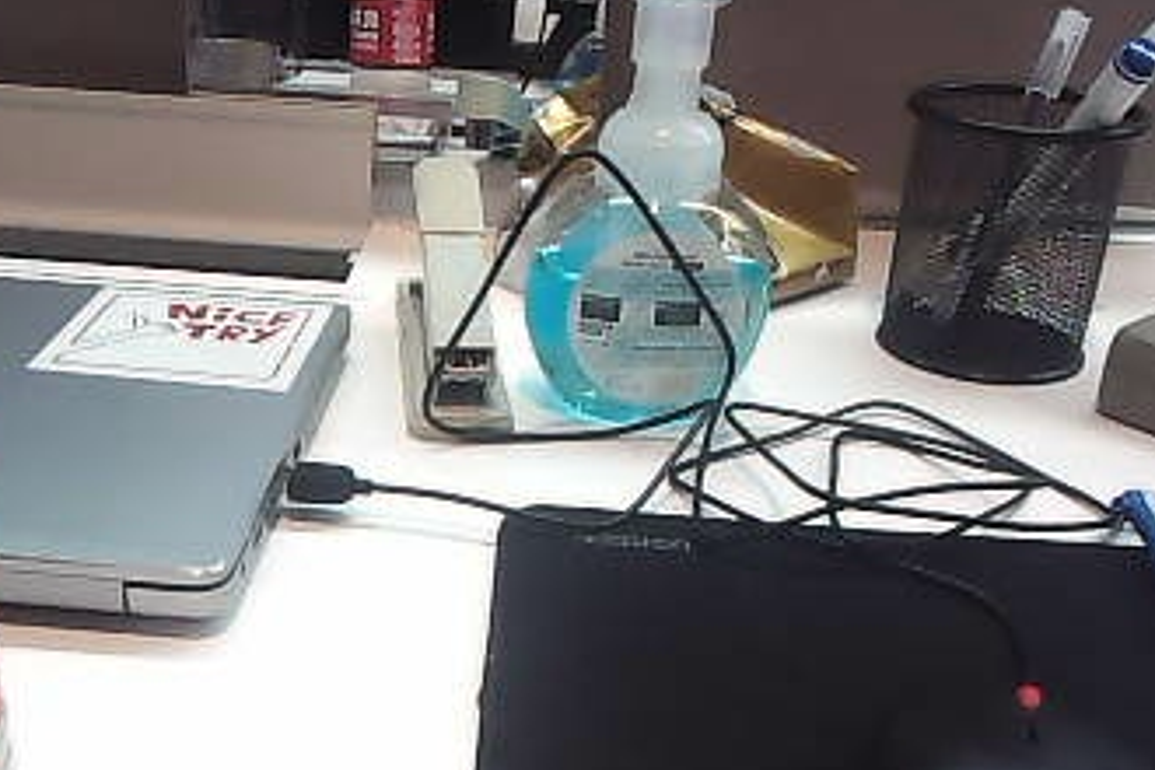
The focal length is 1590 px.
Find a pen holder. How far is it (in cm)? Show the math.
Position in the image: (1006, 197)
Endpoints: (979, 378), (1027, 123)
Span in the image = √((1027 − 979)² + (378 − 123)²) = 259 px
True span ≈ 9.8 cm
Depth = focal length × true span / span in the image = 1590 × 9.8 / 259 = 60.2 cm
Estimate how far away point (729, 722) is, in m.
0.415
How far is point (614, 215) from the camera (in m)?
0.558
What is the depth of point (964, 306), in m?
0.636
